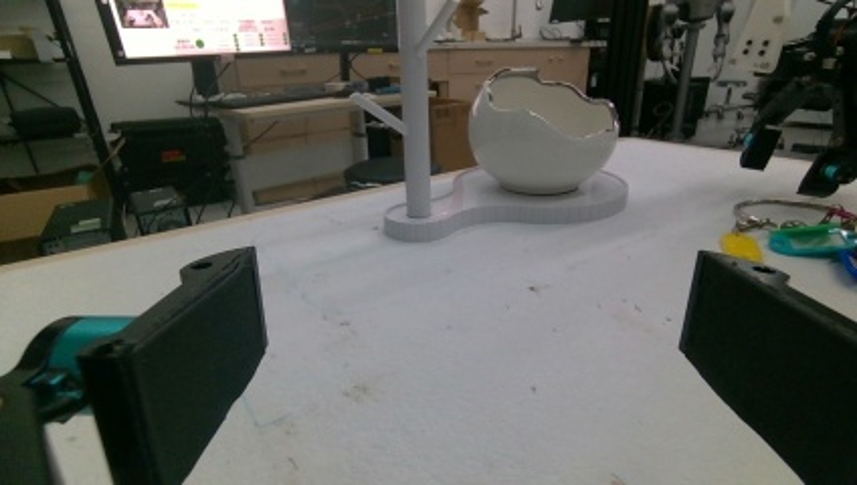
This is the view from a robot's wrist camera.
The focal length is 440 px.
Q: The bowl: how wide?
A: 12.3 centimeters
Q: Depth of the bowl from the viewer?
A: 35.0 centimeters
